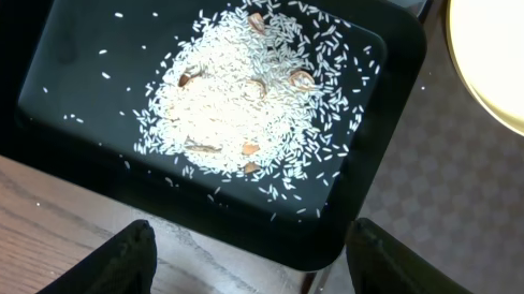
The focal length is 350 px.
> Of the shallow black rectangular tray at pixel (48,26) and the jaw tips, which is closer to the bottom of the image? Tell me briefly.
The jaw tips are closer to the bottom edge than the shallow black rectangular tray at pixel (48,26).
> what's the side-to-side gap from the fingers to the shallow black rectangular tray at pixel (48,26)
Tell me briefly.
Probably 15 cm left.
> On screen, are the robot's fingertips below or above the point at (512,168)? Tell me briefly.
The robot's fingertips appear below the point at (512,168) in the photo.
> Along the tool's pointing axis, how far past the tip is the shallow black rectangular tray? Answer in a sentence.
I'd say 19 cm.
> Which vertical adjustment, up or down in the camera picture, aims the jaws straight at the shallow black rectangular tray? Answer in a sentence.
Shift up.
